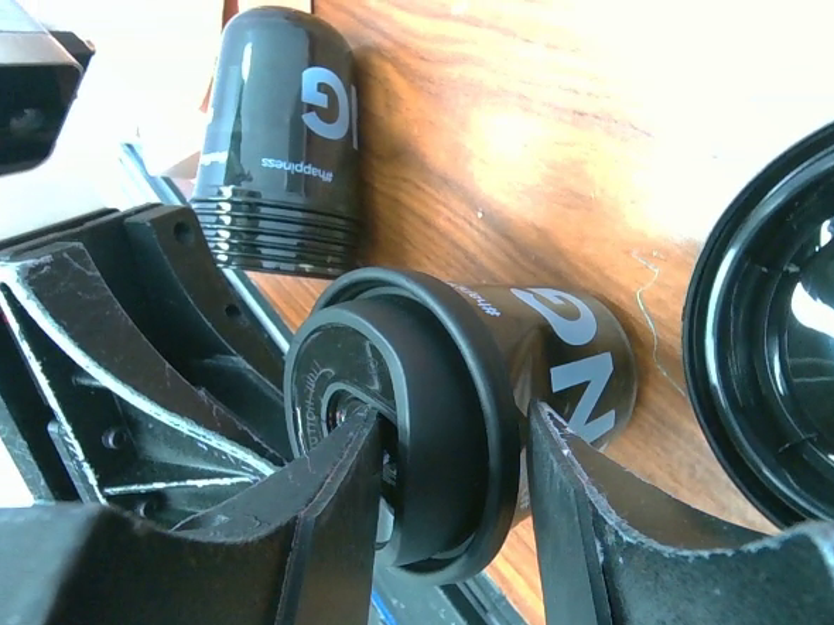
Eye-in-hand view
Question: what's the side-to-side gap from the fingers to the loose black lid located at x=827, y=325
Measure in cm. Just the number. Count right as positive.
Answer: 8.3

